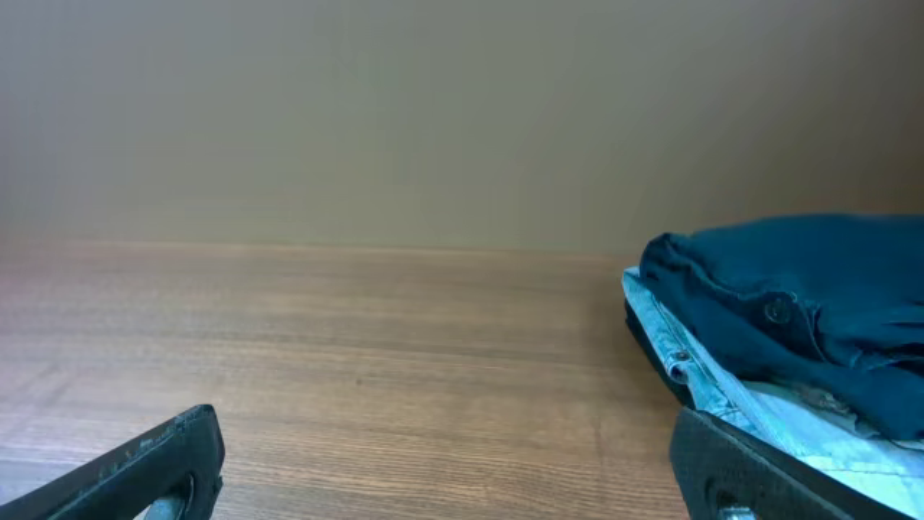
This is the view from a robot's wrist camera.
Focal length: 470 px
Suppose you stand behind the camera facing the same way. Which shoulder, left or right, is the blue garment seen at (794, 289) closer to?
Answer:
right
Would the blue garment seen at (794, 289) get closer to the centre if the camera's view shifted left?
Answer:
no
Which direction, right or left, would a camera pan that heads away from the pale blue cloth seen at (874, 464)?
Answer:
left
